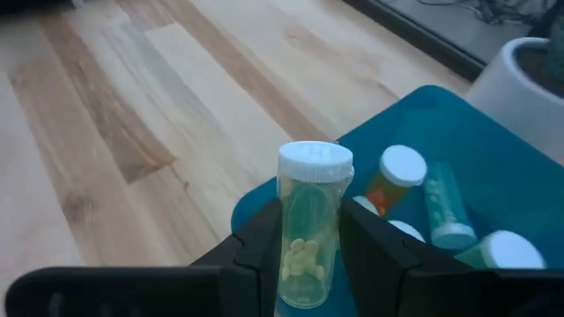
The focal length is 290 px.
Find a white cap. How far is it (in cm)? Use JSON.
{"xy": [314, 161], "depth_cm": 9.4}
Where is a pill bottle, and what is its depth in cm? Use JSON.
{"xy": [402, 172], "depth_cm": 16.5}
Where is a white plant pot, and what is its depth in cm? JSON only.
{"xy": [525, 108], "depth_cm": 21.7}
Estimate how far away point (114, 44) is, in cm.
31.1
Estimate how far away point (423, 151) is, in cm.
22.6
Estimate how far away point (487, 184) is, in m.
0.213
